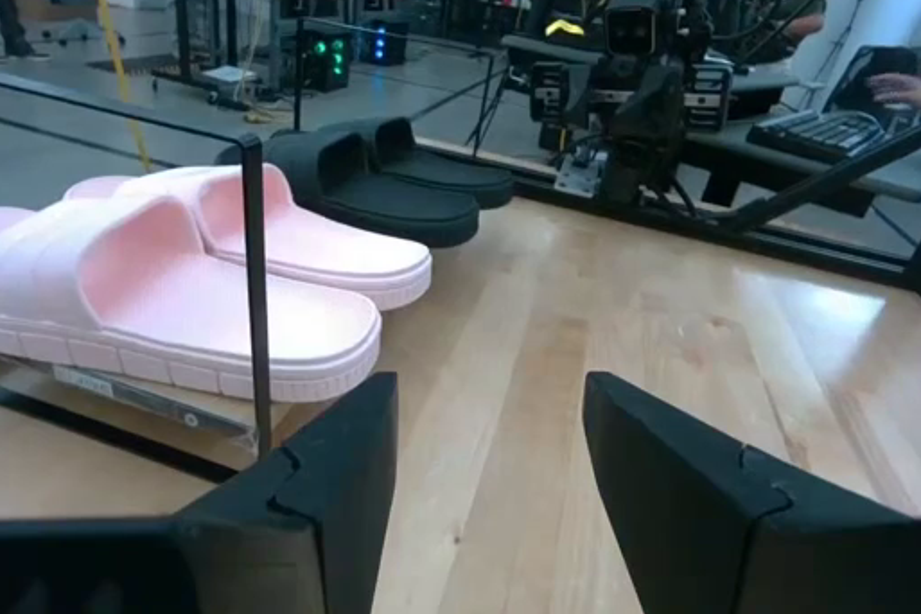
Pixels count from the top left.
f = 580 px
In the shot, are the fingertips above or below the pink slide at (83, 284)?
below
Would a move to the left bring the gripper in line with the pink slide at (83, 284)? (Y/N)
Y
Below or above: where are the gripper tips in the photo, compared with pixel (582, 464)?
above
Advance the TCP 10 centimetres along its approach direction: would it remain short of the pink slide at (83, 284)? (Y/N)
Y
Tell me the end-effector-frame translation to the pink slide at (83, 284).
left: 17.9 centimetres, down: 2.9 centimetres, forward: 15.8 centimetres
